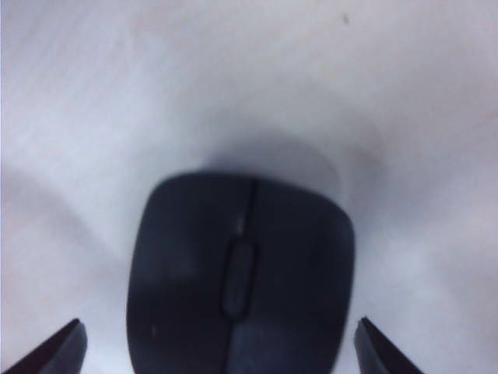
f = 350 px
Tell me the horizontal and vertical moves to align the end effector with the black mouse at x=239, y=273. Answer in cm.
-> Right by 0.5cm, then up by 1.4cm
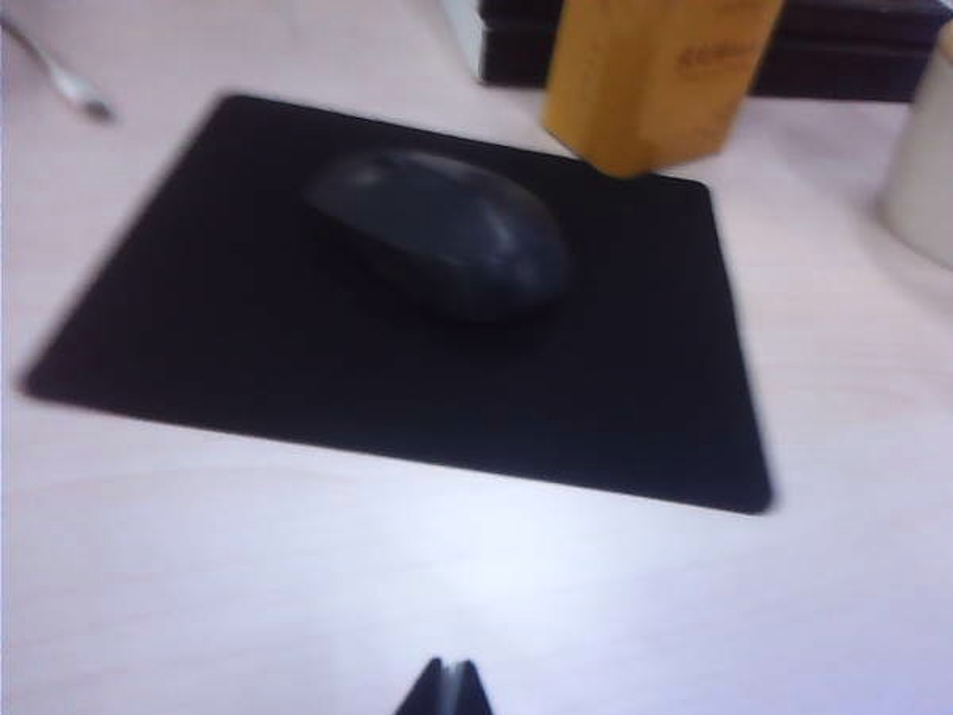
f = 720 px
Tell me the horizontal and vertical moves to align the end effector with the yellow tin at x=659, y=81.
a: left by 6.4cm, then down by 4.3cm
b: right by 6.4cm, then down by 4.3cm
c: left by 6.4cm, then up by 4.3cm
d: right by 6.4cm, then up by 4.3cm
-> d
